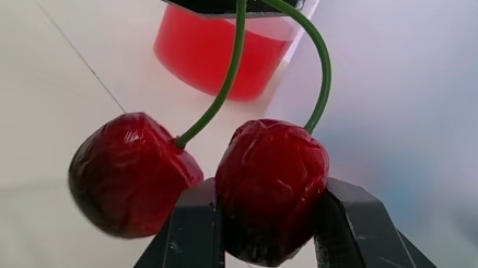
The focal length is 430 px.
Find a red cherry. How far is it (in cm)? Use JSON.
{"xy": [131, 174], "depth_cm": 9.5}
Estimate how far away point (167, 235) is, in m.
0.07
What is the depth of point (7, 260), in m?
0.24
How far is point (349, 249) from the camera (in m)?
0.07
